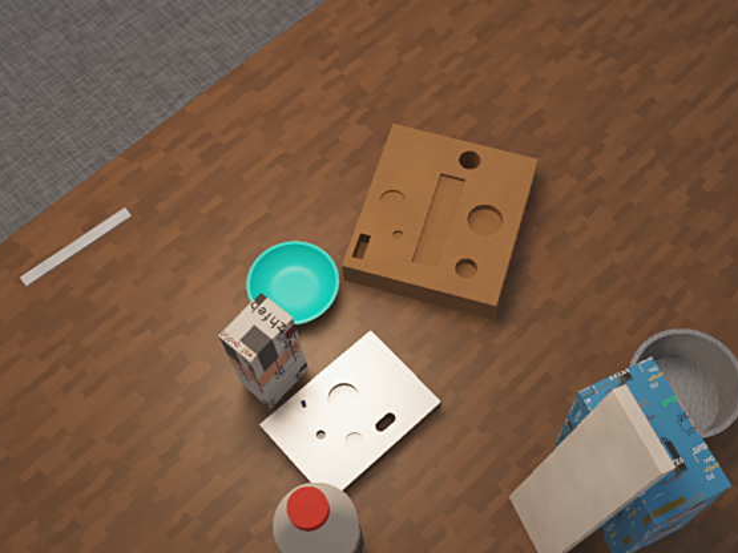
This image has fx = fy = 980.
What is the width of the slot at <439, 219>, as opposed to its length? 26 mm
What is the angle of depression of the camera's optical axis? 64 degrees
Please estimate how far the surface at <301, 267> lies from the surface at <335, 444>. 192 mm
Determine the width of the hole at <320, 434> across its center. 10 mm
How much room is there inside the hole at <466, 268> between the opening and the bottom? 12 mm
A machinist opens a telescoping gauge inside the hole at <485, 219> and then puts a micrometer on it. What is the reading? 36 mm
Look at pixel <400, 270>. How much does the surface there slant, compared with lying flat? 0 degrees
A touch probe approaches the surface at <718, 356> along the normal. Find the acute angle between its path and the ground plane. 8 degrees
